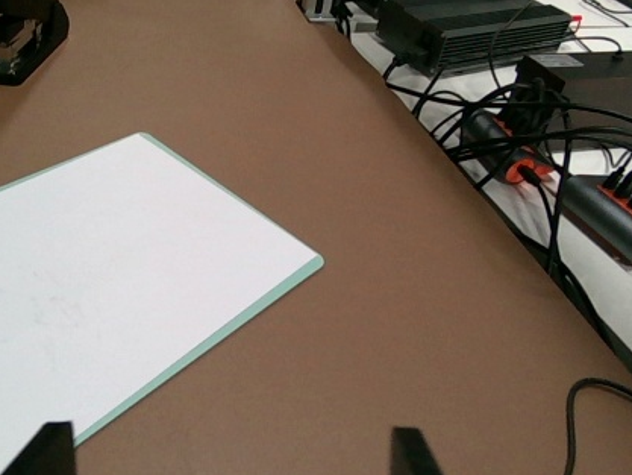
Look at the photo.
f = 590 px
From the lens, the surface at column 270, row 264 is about 426 millimeters away.
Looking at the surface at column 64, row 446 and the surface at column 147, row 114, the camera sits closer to the surface at column 64, row 446.
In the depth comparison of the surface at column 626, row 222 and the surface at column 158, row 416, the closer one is the surface at column 158, row 416.
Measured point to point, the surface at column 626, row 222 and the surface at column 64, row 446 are 498 millimeters apart.
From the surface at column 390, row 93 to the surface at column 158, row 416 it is 462 millimeters.
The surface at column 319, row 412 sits 344 millimeters from the camera.
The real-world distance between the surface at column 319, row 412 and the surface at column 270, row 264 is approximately 121 millimeters.
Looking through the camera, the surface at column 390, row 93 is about 664 millimeters away.
